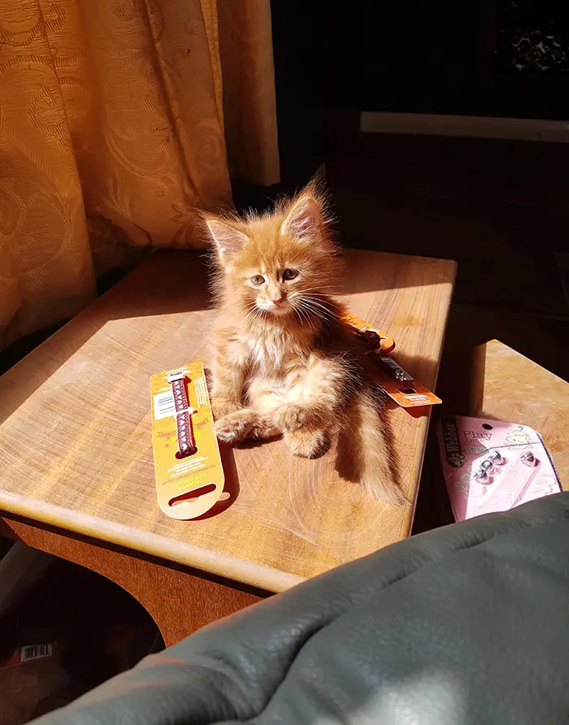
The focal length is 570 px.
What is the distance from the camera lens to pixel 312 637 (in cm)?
30

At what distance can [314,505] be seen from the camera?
660mm

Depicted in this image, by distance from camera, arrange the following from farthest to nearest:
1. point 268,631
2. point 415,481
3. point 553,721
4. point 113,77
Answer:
point 113,77 → point 415,481 → point 268,631 → point 553,721

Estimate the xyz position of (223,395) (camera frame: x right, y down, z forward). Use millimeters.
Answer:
(-83, 45, 774)

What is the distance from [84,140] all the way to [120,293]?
0.90ft

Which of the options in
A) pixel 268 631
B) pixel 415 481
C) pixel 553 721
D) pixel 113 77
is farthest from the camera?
pixel 113 77

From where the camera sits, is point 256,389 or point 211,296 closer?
point 256,389

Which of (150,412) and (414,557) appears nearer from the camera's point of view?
(414,557)

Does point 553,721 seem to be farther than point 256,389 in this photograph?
No

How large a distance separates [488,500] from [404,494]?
17cm

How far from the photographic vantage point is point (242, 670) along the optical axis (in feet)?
0.94

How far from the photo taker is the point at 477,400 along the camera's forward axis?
3.21ft

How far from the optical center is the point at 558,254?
6.84ft

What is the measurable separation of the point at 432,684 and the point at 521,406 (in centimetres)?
77

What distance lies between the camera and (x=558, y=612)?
283 millimetres

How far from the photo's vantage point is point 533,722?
0.80ft

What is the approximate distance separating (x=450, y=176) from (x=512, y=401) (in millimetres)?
1934

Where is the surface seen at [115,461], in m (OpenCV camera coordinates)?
(-0.21, 0.12, 0.72)

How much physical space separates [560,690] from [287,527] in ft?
1.31

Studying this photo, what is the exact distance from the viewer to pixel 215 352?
0.79 metres

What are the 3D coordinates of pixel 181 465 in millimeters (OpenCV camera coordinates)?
(-124, 124, 690)

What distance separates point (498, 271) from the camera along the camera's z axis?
2.02 meters

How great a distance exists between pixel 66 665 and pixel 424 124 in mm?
2980
